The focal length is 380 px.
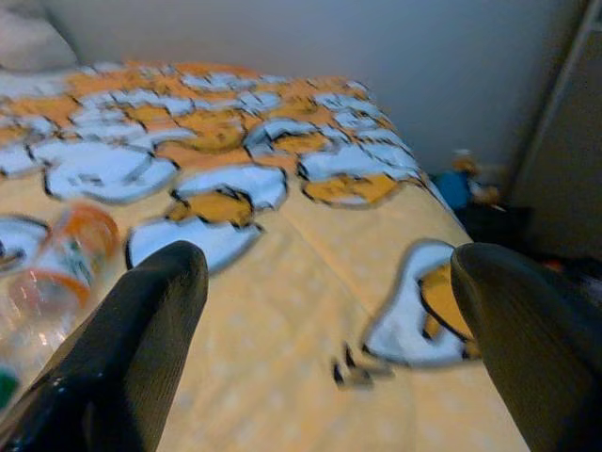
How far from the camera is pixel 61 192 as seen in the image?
46.3cm

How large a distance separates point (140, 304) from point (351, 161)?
0.53m

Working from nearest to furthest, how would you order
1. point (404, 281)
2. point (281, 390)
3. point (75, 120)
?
point (281, 390) → point (404, 281) → point (75, 120)

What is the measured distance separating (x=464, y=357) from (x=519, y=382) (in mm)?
234

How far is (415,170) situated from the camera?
58.7 centimetres

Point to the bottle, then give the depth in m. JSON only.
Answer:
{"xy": [47, 283], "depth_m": 0.294}

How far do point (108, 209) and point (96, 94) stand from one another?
582mm

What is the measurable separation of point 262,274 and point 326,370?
0.11 m

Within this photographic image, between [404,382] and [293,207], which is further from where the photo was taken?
[293,207]

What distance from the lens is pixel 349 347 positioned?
0.29m

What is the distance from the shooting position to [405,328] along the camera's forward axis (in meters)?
0.30

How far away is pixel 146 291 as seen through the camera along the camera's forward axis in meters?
0.07

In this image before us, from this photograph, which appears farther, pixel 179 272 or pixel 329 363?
pixel 329 363

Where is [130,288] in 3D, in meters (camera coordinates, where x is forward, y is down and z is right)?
(0.071, 0.012, -0.032)

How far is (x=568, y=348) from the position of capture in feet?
0.20

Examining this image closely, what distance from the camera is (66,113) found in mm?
754

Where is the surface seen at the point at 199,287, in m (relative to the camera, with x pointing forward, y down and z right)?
(0.099, 0.017, -0.026)

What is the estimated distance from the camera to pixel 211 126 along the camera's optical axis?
705 millimetres
